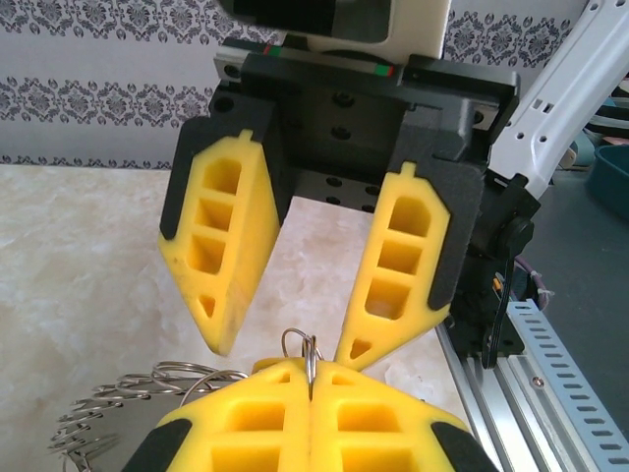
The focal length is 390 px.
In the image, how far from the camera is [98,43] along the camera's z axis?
0.562 metres

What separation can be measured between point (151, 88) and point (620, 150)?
2.575 feet

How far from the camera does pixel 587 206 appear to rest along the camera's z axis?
616 mm

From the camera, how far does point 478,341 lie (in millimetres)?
385

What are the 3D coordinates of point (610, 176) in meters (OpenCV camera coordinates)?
(0.477, -0.099, 0.602)

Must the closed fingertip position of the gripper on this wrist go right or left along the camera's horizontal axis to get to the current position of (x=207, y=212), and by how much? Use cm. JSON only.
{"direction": "left", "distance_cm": 3.1}

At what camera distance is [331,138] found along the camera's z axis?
13.4 cm

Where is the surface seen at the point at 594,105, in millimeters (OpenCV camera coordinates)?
(246, -114, 328)

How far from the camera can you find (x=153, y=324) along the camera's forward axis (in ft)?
1.256

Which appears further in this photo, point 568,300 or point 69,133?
point 69,133

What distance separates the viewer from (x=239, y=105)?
11.8 centimetres

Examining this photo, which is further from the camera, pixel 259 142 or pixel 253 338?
pixel 253 338

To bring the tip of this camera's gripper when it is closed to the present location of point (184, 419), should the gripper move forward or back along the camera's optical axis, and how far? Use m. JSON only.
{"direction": "back", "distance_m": 0.029}

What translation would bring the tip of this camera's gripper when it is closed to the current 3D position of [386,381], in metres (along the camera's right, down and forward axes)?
(0.071, 0.096, 0.259)

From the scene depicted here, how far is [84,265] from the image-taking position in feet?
1.432

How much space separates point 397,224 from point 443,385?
29.3 centimetres

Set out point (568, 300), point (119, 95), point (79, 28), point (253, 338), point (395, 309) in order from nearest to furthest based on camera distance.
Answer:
point (395, 309) < point (253, 338) < point (568, 300) < point (79, 28) < point (119, 95)

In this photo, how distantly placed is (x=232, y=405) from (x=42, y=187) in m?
0.613

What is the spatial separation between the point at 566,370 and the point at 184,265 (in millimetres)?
409

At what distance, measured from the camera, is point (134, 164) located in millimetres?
685

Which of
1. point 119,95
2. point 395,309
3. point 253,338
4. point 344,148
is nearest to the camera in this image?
point 395,309

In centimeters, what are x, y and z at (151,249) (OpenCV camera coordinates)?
(-18.9, 1.2, 46.7)

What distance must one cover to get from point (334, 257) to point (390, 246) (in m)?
0.376

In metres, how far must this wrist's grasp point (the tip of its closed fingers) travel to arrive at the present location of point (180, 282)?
0.047

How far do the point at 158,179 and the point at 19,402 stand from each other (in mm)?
355

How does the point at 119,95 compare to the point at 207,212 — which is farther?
the point at 119,95

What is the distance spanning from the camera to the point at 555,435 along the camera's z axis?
12.75 inches
